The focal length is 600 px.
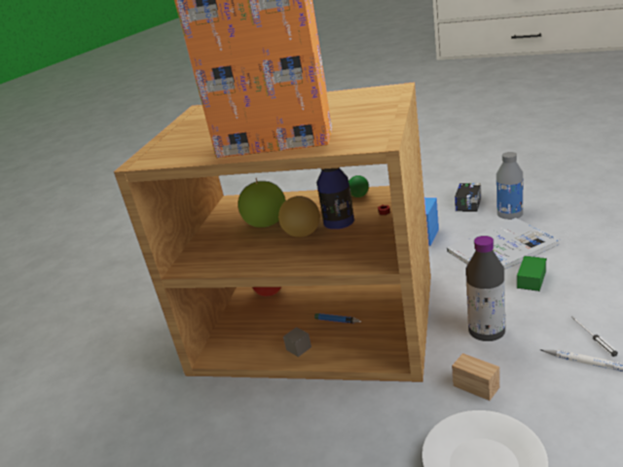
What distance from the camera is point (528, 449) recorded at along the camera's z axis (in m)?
0.765

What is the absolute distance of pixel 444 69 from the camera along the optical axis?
2425 millimetres

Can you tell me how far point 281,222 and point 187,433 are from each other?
352 millimetres

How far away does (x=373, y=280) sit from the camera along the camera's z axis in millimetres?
843

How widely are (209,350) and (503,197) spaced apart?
694 millimetres

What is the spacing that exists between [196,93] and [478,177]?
165.6 cm

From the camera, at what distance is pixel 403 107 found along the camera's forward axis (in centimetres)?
87.8

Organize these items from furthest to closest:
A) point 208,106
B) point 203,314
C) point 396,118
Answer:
point 203,314, point 396,118, point 208,106

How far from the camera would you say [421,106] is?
2.067 metres

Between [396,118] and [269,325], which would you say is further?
[269,325]

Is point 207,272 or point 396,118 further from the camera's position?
point 207,272

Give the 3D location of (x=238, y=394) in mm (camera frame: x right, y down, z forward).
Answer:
(-118, 259, 962)

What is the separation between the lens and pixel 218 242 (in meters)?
0.999

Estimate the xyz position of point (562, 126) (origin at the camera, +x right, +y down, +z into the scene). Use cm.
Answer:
(71.3, -30.3, 170.2)

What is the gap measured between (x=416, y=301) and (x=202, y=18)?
0.477 metres

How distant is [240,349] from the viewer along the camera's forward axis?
1034 millimetres

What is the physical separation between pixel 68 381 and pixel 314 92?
691 mm

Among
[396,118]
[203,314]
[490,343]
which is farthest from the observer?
[203,314]

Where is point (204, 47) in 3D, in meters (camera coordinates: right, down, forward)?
(-0.133, -0.233, 0.749)

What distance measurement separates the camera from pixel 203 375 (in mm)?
1013

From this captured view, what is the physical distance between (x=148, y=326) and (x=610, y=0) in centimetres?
201.6

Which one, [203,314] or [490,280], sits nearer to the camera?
[490,280]

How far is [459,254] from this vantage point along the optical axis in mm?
1192
